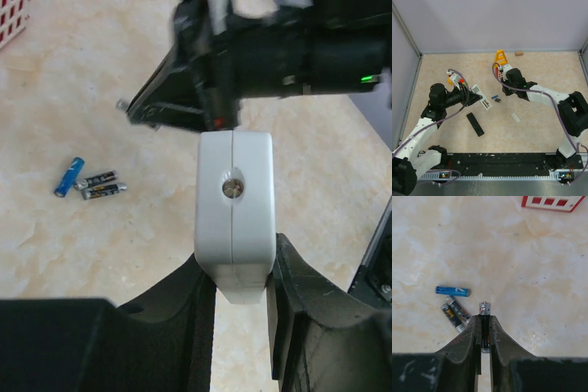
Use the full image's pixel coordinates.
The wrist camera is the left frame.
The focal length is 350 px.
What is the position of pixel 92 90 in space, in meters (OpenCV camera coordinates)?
(-0.114, -0.118, 0.414)

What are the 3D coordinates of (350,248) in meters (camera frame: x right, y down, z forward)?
(0.238, 0.082, 0.518)

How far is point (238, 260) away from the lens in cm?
8.6

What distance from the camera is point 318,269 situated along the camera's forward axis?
468 mm

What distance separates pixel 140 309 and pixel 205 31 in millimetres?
198

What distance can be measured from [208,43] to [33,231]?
219 millimetres

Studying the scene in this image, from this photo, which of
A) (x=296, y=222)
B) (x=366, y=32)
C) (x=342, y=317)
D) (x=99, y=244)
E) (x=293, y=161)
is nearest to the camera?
(x=342, y=317)

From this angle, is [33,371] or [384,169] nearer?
[33,371]

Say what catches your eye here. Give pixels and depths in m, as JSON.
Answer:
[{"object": "white remote control", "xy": [233, 187], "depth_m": 0.091}]

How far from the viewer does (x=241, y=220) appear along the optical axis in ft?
0.28

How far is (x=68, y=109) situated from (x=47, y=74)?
0.149 feet

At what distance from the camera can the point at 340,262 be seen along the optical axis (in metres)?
0.49

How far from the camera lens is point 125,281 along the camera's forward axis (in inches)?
13.55

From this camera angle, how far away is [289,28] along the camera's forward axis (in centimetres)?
23.2

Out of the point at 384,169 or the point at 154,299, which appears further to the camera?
the point at 384,169

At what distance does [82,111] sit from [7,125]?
0.07 metres

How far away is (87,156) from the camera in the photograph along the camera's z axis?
37.8 centimetres

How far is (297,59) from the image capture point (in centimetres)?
23.4
